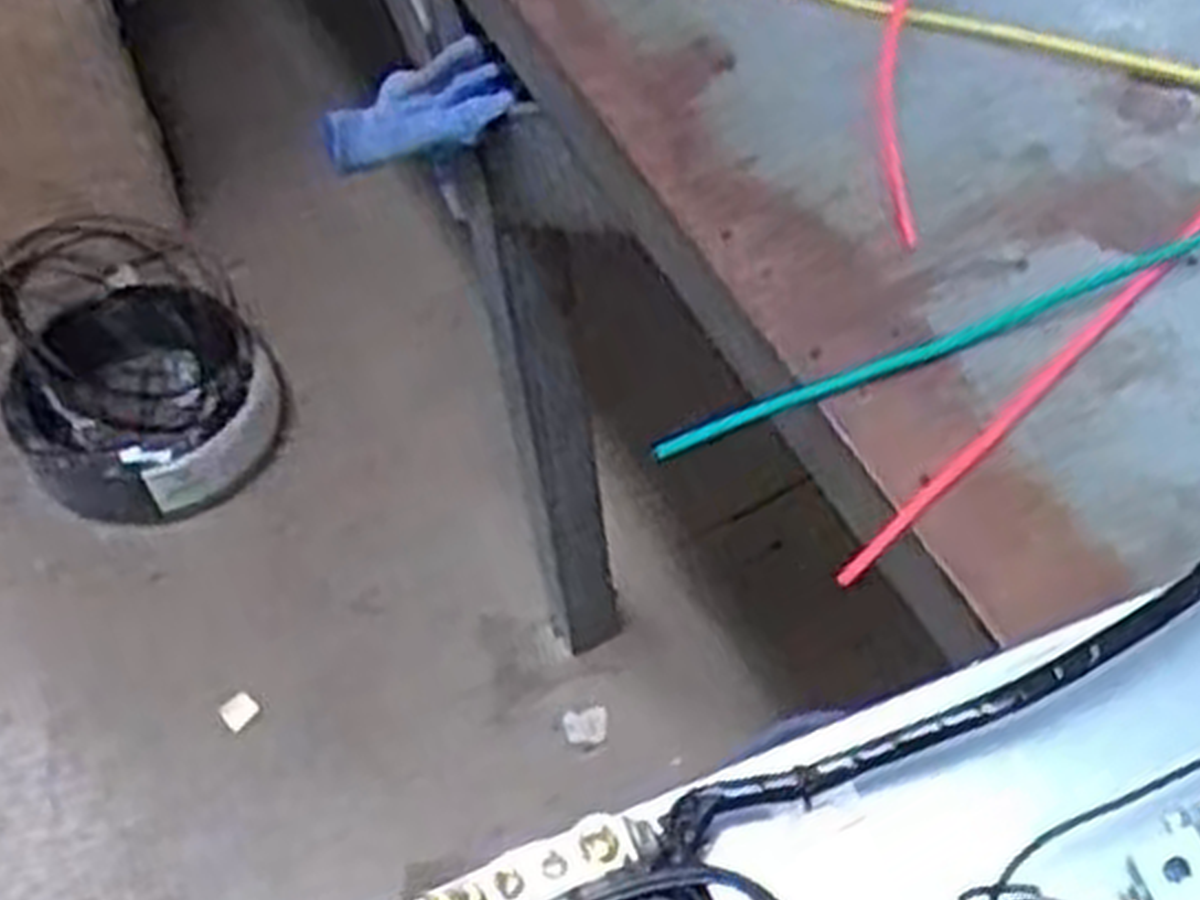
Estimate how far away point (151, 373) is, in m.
1.126
